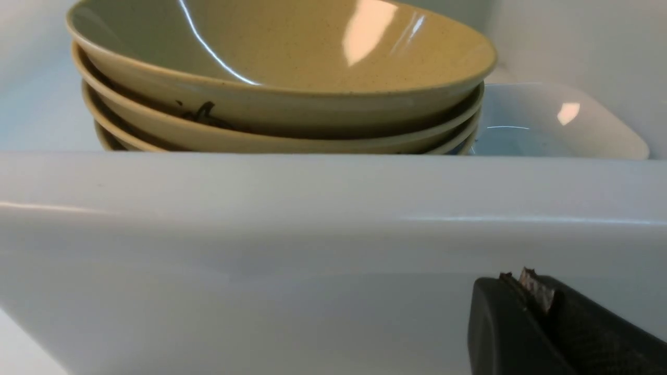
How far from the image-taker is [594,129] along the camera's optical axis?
0.31 meters

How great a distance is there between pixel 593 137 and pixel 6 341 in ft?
1.17

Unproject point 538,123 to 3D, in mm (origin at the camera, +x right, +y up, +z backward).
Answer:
(142, 49, -330)

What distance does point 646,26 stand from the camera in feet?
1.01

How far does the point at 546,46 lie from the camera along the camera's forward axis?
423mm

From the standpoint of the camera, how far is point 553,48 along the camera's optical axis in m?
0.41

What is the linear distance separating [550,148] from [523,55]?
189 mm

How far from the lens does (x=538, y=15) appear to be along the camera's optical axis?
0.44m

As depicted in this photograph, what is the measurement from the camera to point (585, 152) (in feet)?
1.00

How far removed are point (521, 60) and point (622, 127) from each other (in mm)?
183

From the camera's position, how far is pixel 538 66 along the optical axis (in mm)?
434

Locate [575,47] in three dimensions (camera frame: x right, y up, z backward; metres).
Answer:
(0.194, 0.118, -0.382)

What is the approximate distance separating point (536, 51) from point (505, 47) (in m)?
0.07

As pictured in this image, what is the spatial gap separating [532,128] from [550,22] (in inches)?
6.06

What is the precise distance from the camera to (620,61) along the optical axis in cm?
32.8

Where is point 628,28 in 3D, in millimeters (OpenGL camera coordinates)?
(201, 113, -323)

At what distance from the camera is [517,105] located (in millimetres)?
334
